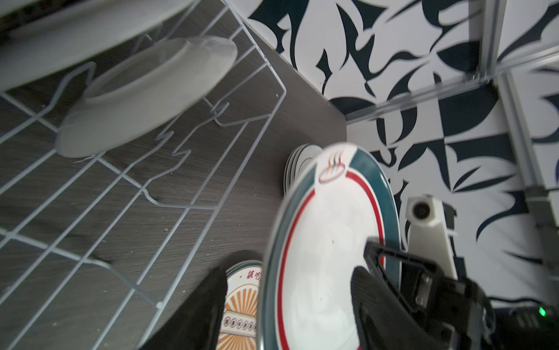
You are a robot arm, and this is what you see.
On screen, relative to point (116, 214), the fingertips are lower.
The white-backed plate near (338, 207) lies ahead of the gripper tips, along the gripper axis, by 6.4 cm.
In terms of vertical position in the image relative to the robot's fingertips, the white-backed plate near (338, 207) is further up.
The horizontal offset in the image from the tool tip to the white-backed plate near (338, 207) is 4.3 cm to the right.
